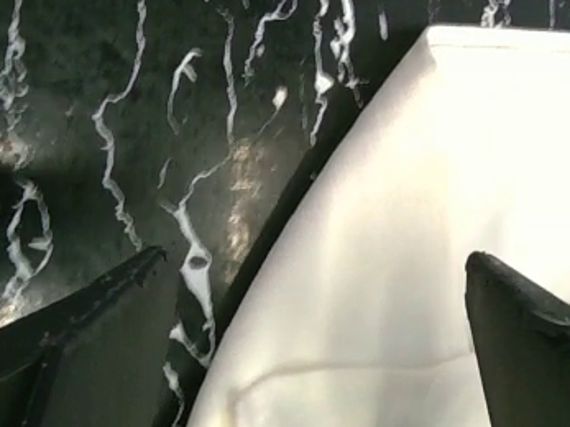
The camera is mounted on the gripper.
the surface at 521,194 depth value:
327 mm
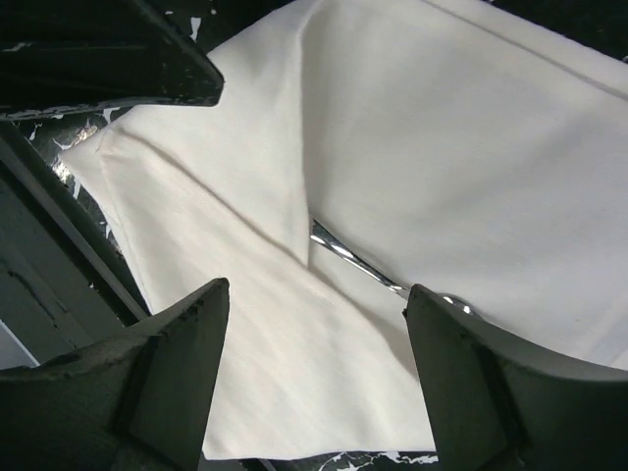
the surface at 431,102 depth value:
176 mm
